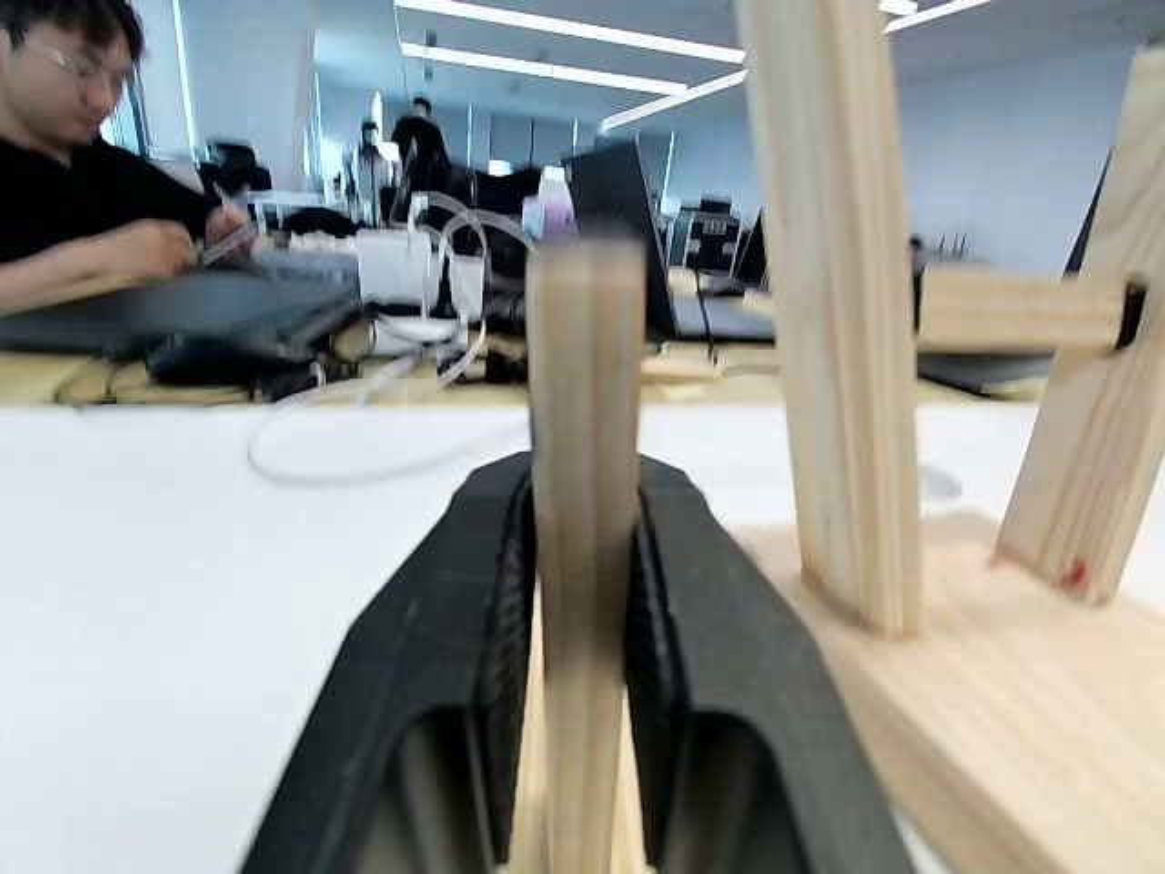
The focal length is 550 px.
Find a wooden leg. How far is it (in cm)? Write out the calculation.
Location: (588, 363)
Endpoints: (537, 554), (628, 554)
Apparent size = 628 - 537 = 91 px
True size: about 1.2 cm
Distance = focal length * true size / apparent size = 550 * 1.2 / 91 = 7.3 cm
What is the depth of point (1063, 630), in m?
0.18
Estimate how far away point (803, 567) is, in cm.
19.8
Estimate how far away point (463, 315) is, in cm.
58.5
